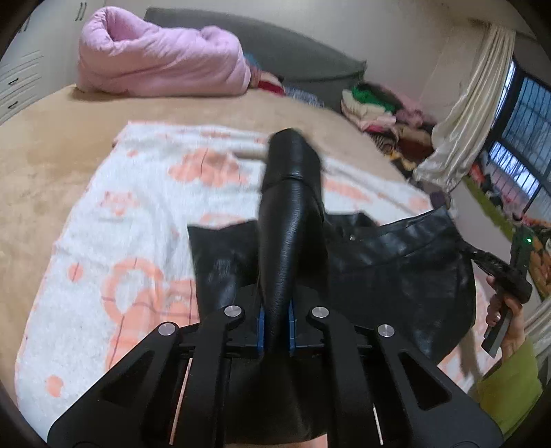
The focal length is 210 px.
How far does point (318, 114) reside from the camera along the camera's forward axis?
4.119 ft

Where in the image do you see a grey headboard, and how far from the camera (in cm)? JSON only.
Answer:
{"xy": [275, 44], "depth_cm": 138.2}

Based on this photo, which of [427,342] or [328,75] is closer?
[427,342]

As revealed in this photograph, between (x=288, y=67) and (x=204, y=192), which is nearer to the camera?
(x=204, y=192)

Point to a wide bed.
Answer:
(51, 145)

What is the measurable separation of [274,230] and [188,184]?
0.859 ft

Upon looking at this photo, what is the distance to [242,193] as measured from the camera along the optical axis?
34.4 centimetres

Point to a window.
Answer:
[523,131]

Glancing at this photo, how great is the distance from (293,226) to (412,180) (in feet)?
6.095

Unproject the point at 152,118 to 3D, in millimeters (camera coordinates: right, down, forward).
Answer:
(-345, -283, 473)

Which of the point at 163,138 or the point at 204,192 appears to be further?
the point at 163,138

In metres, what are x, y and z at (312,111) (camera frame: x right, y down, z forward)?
(0.243, -0.700, 1.248)

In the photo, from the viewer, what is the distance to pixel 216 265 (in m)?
0.184

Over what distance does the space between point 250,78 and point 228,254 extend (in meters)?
1.330

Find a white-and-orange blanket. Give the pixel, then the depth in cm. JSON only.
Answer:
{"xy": [137, 213], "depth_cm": 23.5}

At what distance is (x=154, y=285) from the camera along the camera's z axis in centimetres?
18.1

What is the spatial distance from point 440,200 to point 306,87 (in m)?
1.501

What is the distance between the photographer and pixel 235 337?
0.212 feet

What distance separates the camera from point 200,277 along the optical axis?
17.7 cm

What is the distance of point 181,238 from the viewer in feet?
0.775

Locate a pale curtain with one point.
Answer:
(465, 114)

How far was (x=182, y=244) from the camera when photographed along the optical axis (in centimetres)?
23.1

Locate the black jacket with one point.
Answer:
[396, 268]
